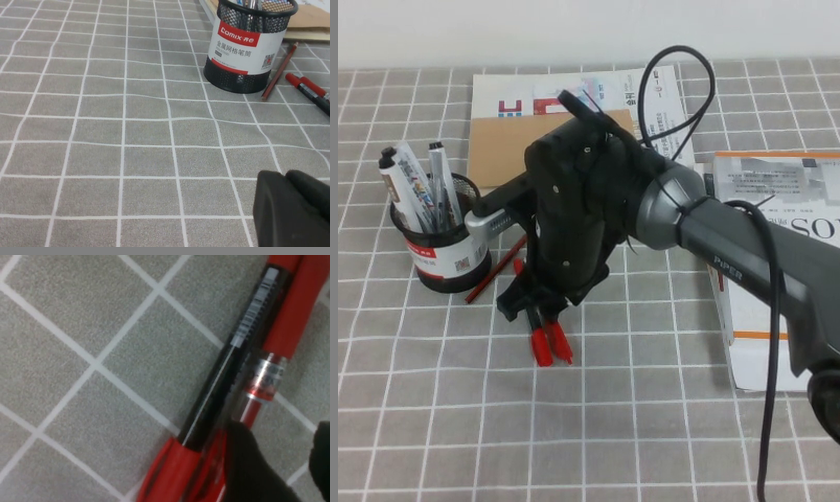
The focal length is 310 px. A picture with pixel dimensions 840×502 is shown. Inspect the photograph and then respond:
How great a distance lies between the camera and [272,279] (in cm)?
11.1

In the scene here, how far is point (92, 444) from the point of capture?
0.131 meters

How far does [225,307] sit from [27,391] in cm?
8.5

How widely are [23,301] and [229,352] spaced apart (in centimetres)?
8.0

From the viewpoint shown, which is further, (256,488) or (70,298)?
(70,298)

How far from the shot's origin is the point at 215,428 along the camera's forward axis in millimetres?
121

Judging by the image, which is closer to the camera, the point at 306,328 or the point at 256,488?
the point at 256,488

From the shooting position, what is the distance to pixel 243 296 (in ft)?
0.392

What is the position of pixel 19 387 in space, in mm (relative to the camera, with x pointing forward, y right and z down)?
(125, -56, 2)

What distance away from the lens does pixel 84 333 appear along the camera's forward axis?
12.0cm

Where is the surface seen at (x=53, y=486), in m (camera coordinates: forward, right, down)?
(0.135, -0.046, 0.045)

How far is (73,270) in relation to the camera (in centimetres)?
11.6

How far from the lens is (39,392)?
0.125m

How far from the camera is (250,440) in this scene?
0.095m

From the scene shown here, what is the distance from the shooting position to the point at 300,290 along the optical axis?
109mm

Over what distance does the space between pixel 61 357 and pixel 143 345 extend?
3.2 centimetres

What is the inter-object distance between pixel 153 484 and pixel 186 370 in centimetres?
5.0

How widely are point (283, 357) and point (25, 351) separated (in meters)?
0.098

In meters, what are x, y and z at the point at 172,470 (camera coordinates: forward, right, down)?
(0.123, 0.005, 0.035)

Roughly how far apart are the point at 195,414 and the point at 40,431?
6.4 cm
